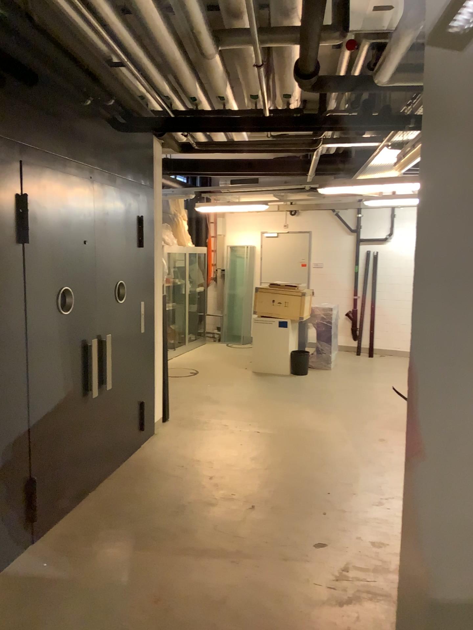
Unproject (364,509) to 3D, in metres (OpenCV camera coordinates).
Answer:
(0.95, 1.49, 3.88)

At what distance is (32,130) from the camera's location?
7.76 ft

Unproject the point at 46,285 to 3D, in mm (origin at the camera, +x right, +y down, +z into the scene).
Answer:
(-959, -115, 2666)

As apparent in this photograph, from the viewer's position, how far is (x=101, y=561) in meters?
3.17

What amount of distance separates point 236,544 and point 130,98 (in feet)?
8.93

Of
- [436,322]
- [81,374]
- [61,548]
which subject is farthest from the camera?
[81,374]

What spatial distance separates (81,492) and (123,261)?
1.96 metres

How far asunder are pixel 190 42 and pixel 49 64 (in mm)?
831

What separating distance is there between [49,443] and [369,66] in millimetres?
2990

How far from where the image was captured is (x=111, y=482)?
13.9 ft

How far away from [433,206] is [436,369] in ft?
0.83

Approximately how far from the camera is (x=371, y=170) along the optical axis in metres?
2.25

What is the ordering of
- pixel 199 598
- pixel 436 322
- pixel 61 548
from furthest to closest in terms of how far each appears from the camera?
pixel 61 548 > pixel 436 322 > pixel 199 598

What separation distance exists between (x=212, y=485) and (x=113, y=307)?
5.59 feet

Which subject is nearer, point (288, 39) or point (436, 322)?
point (436, 322)

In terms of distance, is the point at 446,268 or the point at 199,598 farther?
the point at 446,268

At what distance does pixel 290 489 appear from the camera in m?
4.15

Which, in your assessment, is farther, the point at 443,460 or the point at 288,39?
the point at 288,39

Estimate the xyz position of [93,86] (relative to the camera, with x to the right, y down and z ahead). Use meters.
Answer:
(-0.64, -1.00, 2.36)

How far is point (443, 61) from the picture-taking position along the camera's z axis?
30.5 inches

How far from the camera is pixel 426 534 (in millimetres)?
839

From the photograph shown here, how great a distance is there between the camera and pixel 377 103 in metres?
2.25

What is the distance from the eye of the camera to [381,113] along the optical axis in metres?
2.23
